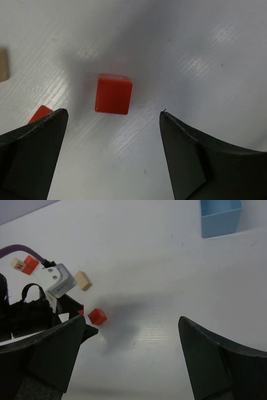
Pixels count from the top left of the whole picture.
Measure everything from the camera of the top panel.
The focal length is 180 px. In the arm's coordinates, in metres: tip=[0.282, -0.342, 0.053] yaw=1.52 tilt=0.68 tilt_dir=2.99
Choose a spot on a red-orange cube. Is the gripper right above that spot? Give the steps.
Red-orange cube: at (113, 93)
Where the gripper would land: (111, 112)
Error right in the image ~ 0.001 m
Error up in the image ~ 0.017 m
Image right, in the arm's axes = (cos(yaw), sin(yaw)) = (cos(1.52), sin(1.52)) = (0.051, 0.999)
Image up, in the arm's axes = (-sin(yaw), cos(yaw)) = (-0.999, 0.051)
Move = error right * image right + error up * image up = 0.001 * (0.051, 0.999) + 0.017 * (-0.999, 0.051) = (-0.017, 0.002) m
Goal = tip + move = (0.282, -0.342) + (-0.017, 0.002) = (0.265, -0.340) m
Length of the move = sqrt((-0.017)**2 + 0.002**2) = 0.017 m
Lined up (within 0.02 m)? 0.017 < 0.02, so yes
